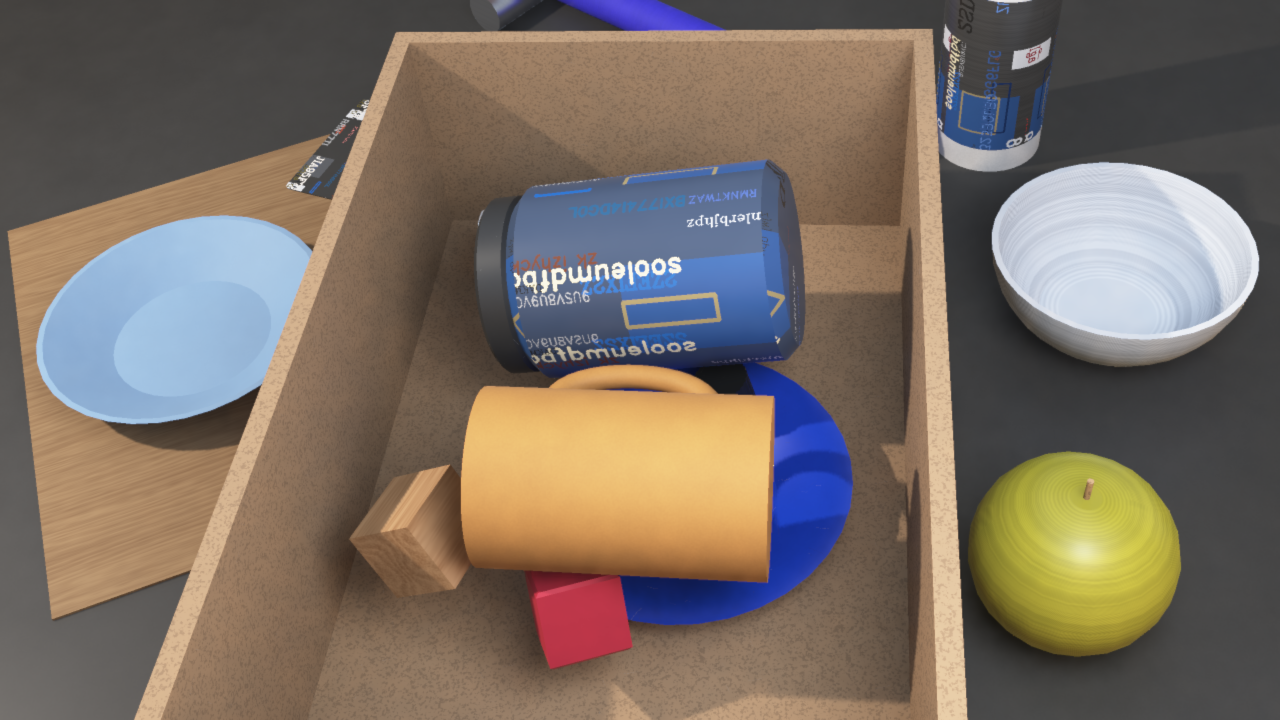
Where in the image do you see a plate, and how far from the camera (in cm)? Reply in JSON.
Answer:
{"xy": [172, 319], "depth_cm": 73.1}

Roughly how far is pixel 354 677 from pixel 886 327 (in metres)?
0.302

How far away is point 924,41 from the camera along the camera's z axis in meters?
0.646

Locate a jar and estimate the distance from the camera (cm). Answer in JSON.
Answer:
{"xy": [643, 271], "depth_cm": 57.9}

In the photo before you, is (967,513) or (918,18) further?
(918,18)

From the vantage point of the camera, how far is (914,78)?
2.083ft

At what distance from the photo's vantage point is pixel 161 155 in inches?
32.86

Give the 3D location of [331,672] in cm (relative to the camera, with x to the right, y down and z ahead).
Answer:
(-12.9, 13.1, 58.2)

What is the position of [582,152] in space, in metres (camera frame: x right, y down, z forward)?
(-0.030, -0.107, 0.721)

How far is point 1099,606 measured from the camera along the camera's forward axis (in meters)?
0.516

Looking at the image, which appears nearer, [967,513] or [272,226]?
[967,513]

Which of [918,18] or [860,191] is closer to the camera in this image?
[860,191]

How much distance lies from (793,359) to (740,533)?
19.9 centimetres

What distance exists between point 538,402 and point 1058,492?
200 mm

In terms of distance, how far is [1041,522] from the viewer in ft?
1.720

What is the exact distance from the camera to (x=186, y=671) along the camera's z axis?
0.459 meters

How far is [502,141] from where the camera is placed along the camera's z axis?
0.721 m

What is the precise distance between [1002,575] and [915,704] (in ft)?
0.195

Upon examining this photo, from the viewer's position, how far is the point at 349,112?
2.781ft
